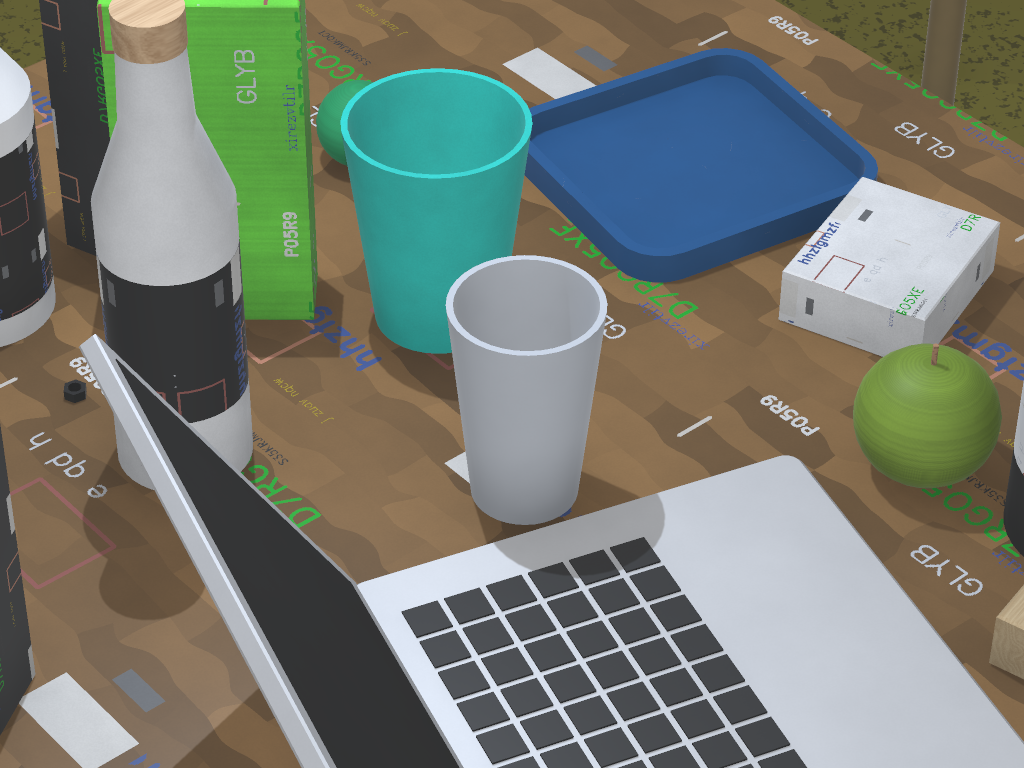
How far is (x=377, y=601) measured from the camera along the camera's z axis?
120.7 centimetres

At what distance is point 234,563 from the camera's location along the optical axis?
3.302 ft

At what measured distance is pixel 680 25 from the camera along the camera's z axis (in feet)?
5.129

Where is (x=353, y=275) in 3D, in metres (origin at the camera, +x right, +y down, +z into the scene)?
(-0.076, -0.052, 1.395)

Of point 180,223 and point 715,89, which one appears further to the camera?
point 715,89

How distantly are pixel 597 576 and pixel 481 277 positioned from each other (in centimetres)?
13.5

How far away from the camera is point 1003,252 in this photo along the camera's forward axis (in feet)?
4.631

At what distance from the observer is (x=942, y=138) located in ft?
4.870

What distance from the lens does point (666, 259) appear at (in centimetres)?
138.3

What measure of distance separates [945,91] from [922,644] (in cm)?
121.4

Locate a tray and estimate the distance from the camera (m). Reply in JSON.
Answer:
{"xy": [692, 163], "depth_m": 1.461}

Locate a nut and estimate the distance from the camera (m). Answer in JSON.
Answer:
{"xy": [72, 389], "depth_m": 1.326}

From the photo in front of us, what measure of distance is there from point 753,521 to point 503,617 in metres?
0.122

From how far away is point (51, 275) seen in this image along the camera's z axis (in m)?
1.365

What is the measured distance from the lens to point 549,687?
3.838 ft

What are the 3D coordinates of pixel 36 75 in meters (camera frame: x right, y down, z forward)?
(-0.248, -0.161, 1.523)

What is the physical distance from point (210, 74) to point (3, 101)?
0.092 metres

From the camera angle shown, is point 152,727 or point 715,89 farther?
point 715,89

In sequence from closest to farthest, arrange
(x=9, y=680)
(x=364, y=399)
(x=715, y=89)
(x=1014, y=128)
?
(x=9, y=680) < (x=364, y=399) < (x=715, y=89) < (x=1014, y=128)
